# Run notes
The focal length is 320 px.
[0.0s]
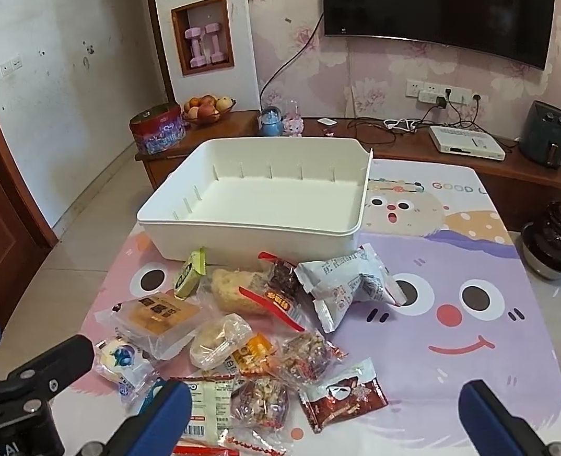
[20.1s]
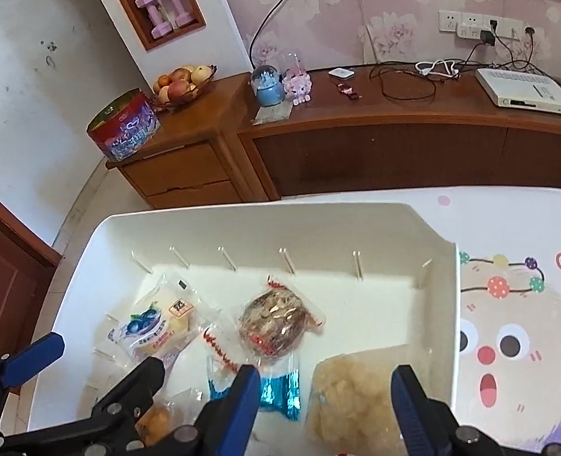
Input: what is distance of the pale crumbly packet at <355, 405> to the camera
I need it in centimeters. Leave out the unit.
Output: 17
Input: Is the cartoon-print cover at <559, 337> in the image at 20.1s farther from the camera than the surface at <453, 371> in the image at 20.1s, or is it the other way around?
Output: cartoon-print cover at <559, 337> in the image at 20.1s
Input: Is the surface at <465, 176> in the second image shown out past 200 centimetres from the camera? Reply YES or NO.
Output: NO
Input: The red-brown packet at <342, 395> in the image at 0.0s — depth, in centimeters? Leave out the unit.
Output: 27
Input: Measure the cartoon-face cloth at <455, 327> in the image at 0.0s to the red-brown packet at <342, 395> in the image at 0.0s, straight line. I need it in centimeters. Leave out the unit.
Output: 16
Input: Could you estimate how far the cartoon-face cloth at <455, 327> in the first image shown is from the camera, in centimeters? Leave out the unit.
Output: 32
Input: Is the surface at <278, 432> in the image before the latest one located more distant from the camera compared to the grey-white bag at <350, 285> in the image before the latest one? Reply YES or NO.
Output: NO
